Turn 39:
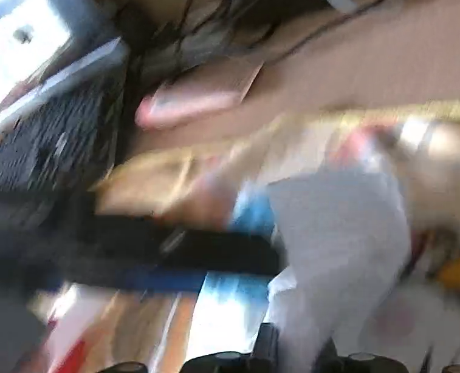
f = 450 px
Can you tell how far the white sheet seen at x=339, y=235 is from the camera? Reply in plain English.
The white sheet seen at x=339, y=235 has a depth from the camera of 12.6 cm.
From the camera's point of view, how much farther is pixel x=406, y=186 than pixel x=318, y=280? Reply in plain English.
The extra depth of pixel x=406, y=186 over pixel x=318, y=280 is 9.0 cm.
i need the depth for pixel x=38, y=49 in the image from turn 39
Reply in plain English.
The camera sees pixel x=38, y=49 in the image from turn 39 at a depth of 38.8 cm.
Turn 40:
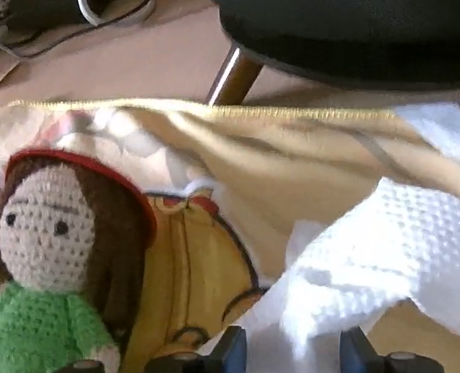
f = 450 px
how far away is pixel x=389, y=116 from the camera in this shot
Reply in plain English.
From where the picture was taken, pixel x=389, y=116 is about 24.2 cm away.
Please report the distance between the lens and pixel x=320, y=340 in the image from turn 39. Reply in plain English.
The distance between the camera and pixel x=320, y=340 in the image from turn 39 comes out to 10.9 cm.
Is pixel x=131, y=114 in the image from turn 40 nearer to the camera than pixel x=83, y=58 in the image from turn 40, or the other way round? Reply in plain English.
Between pixel x=83, y=58 in the image from turn 40 and pixel x=131, y=114 in the image from turn 40, the one closer to the camera is pixel x=131, y=114 in the image from turn 40.
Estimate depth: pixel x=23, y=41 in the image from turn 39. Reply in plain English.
The scene depth at pixel x=23, y=41 in the image from turn 39 is 38.7 cm.
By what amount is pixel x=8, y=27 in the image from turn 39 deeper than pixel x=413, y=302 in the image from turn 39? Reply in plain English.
Subtracting the depth of pixel x=413, y=302 in the image from turn 39 from that of pixel x=8, y=27 in the image from turn 39 gives 20.3 cm.
